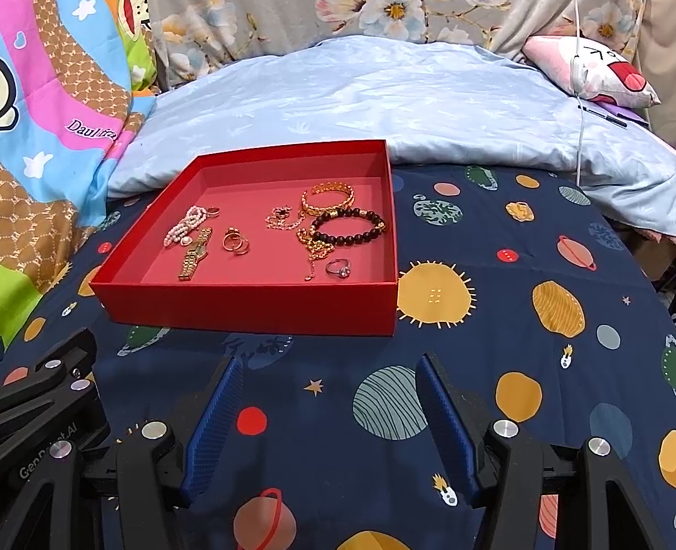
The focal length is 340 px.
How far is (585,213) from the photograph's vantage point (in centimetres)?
33.3

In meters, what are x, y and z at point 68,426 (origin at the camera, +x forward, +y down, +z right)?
(0.069, 0.044, -0.078)

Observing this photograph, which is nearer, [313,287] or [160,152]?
[313,287]

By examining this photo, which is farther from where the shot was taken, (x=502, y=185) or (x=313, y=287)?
(x=502, y=185)

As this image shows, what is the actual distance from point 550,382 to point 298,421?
0.542 ft

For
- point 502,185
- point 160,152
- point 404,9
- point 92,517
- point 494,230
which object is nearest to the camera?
point 92,517

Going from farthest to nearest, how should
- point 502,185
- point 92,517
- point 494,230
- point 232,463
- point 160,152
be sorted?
point 160,152 > point 502,185 > point 494,230 > point 232,463 > point 92,517

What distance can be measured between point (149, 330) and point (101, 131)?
1.552 feet

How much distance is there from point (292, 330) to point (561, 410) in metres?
0.19

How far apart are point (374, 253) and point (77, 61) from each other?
76.2cm

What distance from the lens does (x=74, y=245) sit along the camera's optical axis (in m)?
0.36

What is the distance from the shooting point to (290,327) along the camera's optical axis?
22.8 cm

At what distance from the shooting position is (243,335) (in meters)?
0.24

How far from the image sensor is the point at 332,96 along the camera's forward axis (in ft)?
1.92

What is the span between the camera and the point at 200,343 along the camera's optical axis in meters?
0.23

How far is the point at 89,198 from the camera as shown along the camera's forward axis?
38.9cm

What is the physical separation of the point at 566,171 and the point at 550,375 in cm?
35.9

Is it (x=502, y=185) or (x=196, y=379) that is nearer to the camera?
(x=196, y=379)

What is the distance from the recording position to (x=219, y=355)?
22.3 cm

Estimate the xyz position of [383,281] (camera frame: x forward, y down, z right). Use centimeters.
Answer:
(26.9, 0.5, 3.5)

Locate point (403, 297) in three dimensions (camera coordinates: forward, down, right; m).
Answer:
(0.254, 0.017, 0.049)

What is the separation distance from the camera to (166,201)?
33.6cm

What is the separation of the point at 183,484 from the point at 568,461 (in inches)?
3.63
